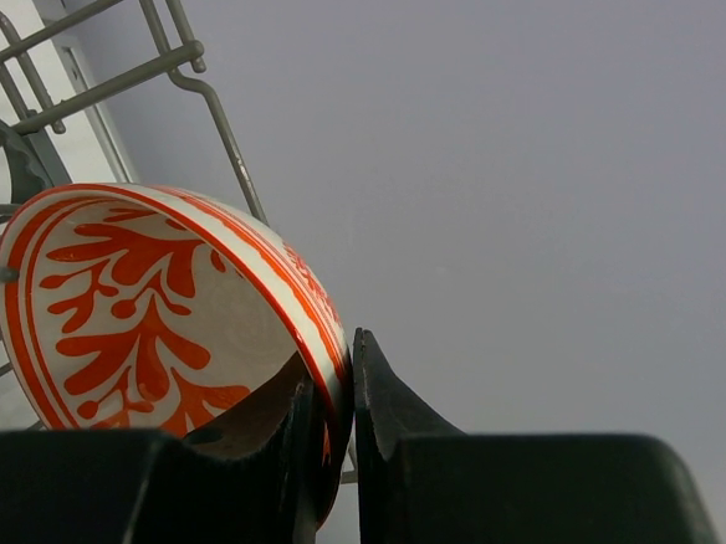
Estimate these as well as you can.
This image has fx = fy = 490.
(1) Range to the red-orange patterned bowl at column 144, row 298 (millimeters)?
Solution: It's roughly 166 mm from the lens.
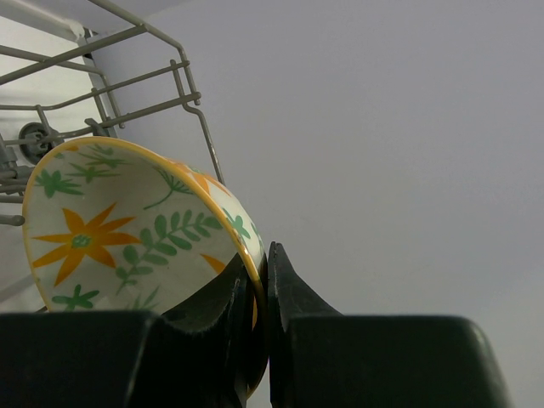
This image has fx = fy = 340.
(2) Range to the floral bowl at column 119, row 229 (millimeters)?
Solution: It's roughly 168 mm from the lens.
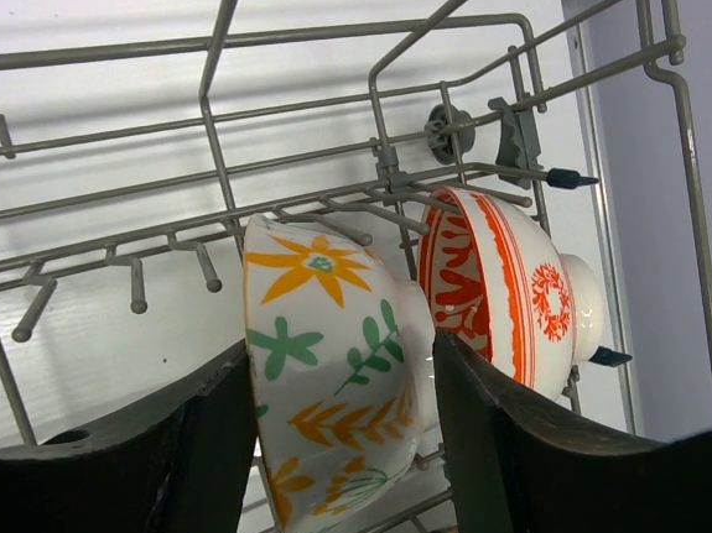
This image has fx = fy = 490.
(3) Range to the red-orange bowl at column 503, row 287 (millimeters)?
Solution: It's roughly 161 mm from the lens.
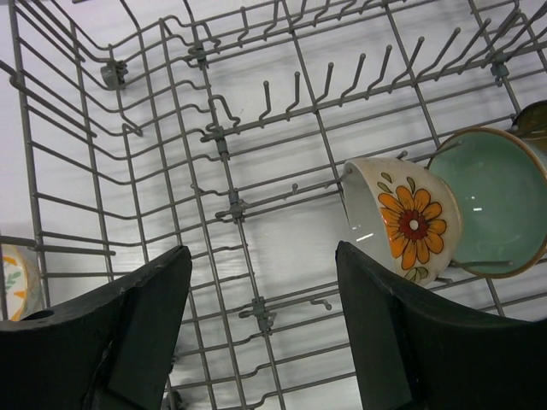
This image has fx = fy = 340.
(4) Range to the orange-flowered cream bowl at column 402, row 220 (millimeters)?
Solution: It's roughly 221 mm from the lens.
